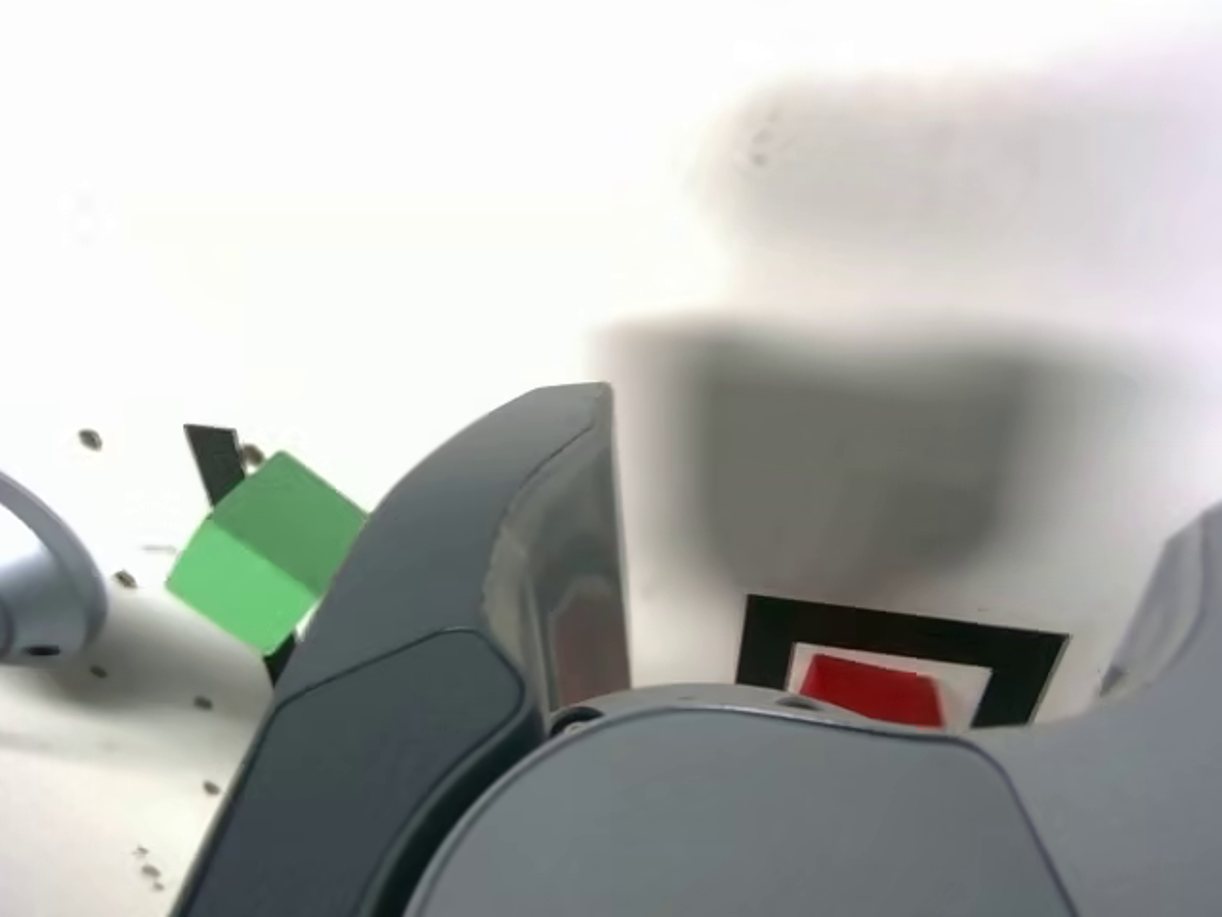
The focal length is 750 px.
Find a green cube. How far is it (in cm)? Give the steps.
Location: (260, 562)
Endpoints: (215, 624), (320, 477)
Span in the image = sqrt((320 - 215)^2 + (624 - 477)^2) = 181 px
Physical span: about 5.5 cm
Distance = focal length * physical span / span in the image = 750 * 5.5 / 181 = 22.8 cm
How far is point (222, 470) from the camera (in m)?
0.257
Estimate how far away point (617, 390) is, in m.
0.211
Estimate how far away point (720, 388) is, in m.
0.205
